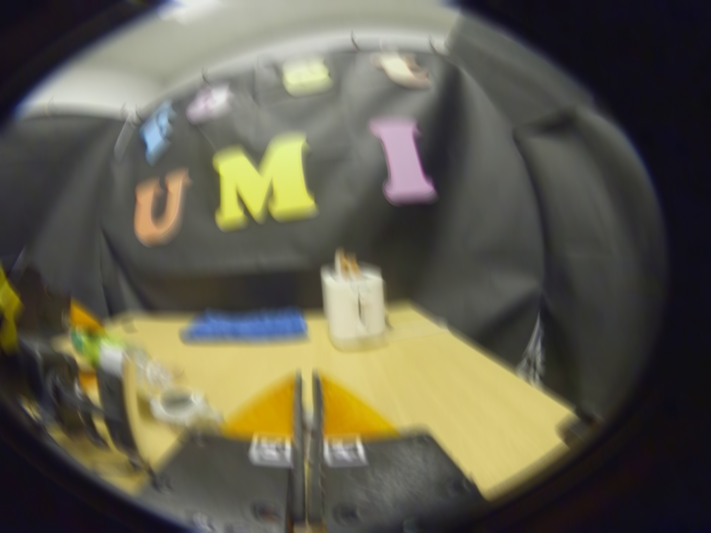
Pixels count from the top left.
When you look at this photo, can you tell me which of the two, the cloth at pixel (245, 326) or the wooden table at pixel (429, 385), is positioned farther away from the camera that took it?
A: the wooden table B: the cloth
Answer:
B
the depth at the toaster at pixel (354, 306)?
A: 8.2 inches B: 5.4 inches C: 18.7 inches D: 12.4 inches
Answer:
C
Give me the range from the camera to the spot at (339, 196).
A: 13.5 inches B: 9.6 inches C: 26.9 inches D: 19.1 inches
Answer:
C
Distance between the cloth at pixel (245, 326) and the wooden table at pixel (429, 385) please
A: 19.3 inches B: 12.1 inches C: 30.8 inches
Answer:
A
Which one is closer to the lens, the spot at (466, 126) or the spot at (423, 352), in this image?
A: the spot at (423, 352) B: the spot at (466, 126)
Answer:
A
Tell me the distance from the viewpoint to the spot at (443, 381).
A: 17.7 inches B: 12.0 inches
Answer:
B
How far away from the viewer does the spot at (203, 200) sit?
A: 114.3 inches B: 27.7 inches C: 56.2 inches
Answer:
B
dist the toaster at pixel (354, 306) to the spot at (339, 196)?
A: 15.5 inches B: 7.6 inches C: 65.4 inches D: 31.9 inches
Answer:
A
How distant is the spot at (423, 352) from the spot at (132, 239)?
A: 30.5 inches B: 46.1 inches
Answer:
B
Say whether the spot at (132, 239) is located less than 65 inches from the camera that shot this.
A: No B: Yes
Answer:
B
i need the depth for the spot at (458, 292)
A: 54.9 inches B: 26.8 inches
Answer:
B
